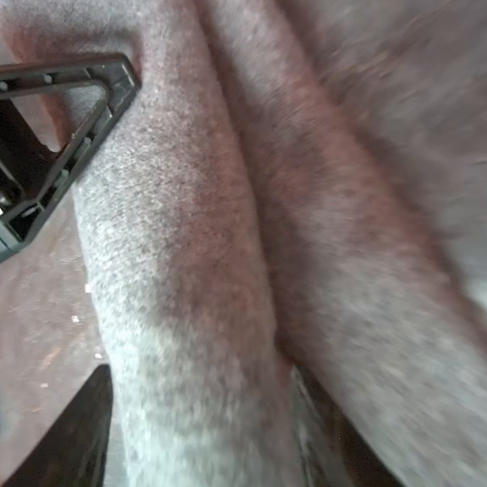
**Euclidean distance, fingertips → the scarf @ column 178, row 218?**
Approximately 0.052 meters.

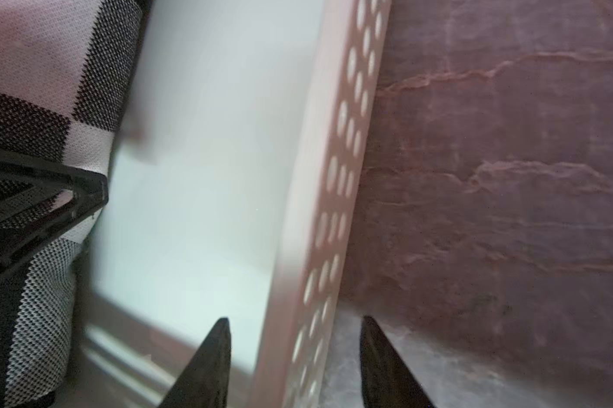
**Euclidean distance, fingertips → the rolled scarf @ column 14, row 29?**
Approximately 0.185 meters.

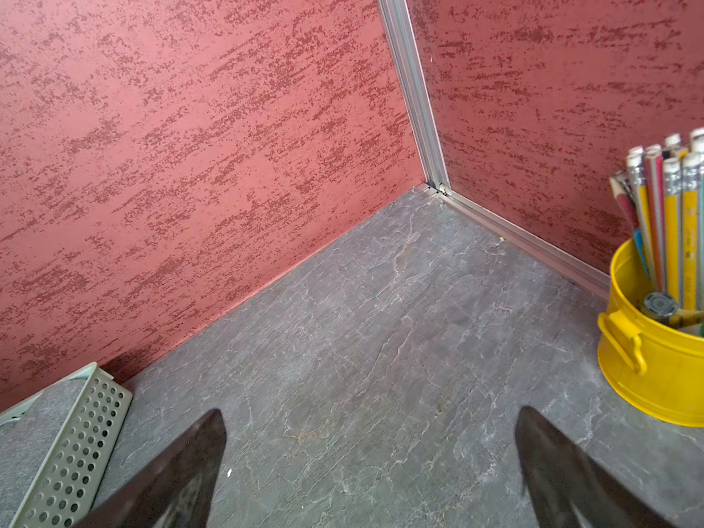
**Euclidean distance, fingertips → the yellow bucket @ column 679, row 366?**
Approximately 0.221 meters.

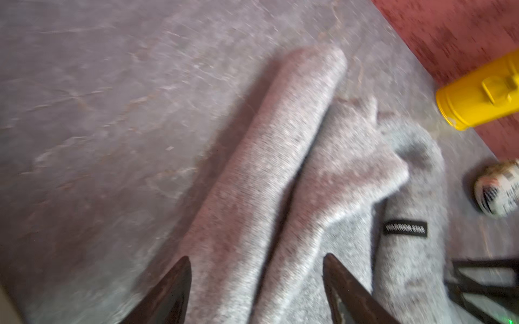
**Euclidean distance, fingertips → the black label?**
Approximately 0.211 meters.

